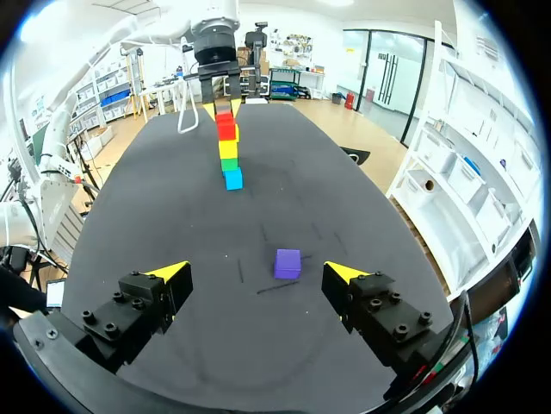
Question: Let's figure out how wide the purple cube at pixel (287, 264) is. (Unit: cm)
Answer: 3 centimetres

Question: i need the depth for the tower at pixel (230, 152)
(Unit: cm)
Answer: 31 centimetres

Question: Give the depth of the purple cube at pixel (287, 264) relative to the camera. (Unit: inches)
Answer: 8 inches

